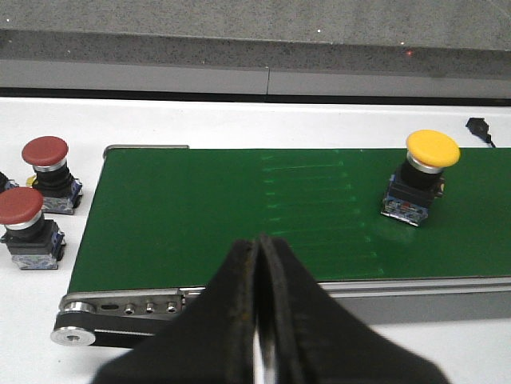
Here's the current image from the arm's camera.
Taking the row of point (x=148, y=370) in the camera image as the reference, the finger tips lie above it.
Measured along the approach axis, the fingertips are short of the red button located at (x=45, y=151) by 24.8cm.
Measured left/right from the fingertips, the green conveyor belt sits 6.8cm left.
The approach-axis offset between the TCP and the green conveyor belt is 20.4cm.
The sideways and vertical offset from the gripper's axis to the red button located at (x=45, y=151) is 18.6cm left and 3.3cm down.
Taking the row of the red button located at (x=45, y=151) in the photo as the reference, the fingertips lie below it.
